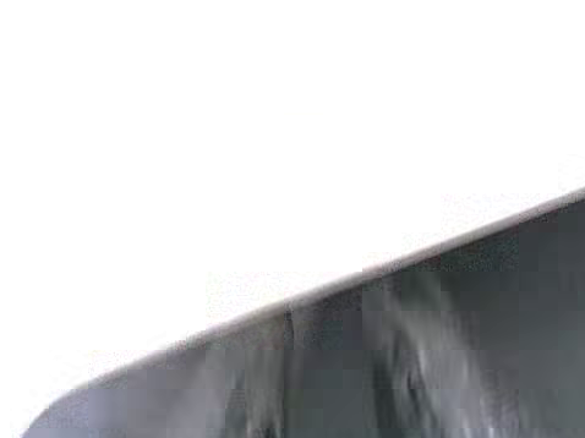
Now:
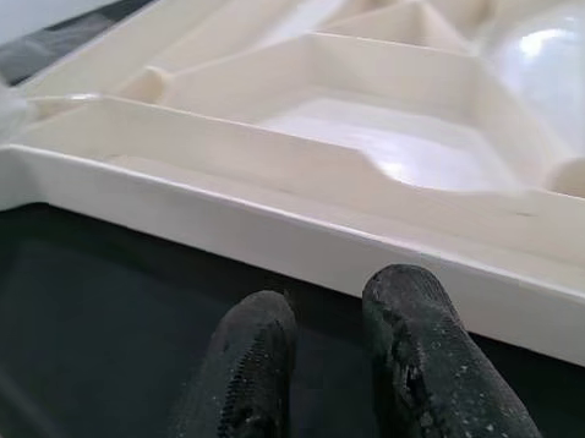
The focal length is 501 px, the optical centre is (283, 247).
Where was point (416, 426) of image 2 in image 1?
on the gripper
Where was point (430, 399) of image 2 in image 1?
on the gripper
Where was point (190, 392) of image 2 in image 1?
on the gripper
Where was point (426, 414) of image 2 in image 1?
on the gripper
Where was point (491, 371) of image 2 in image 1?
on the gripper
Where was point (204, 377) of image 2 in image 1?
on the gripper
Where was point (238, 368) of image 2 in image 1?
on the gripper
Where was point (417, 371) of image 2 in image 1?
on the gripper
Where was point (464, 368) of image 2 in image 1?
on the gripper
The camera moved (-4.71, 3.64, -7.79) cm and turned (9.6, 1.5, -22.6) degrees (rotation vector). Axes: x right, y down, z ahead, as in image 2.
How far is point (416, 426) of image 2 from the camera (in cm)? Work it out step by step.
In image 1: it moves with the camera, so can't triangulate
Depth by eye ≈ 6.0 cm
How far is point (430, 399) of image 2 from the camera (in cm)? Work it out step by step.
In image 1: it moves with the camera, so can't triangulate
Depth by eye ≈ 6.0 cm
